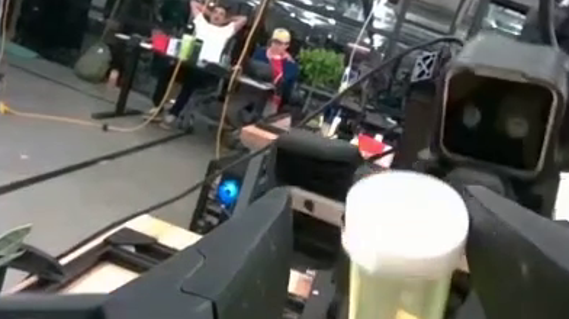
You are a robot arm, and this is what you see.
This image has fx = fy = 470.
How far from the camera would you say pixel (437, 125) is, in meters? Roughly is fine. Tell me briefly.
Estimated at 0.2 m.

Which object, pixel (471, 267) or pixel (106, 131), has more distance to the camera? Tell me briefly.
The more distant is pixel (106, 131).

depth of pixel (37, 52)
Measure in meters. Roughly is fine. Tell me briefly.
Looks like 5.5 m.

Give the 3D distance separating pixel (373, 213) and pixel (205, 19). Measure in meters. Roughly is fine. Tell me briefly.
Around 4.9 m.

Of pixel (32, 147) and pixel (205, 19), which is a longer way from the camera? Tell me briefly.
Probably pixel (205, 19).

Please estimate how far pixel (106, 131) lies from pixel (471, 267). Measure in meters. Roughly is fine. Tell me briefly.
Somewhere around 4.9 m.

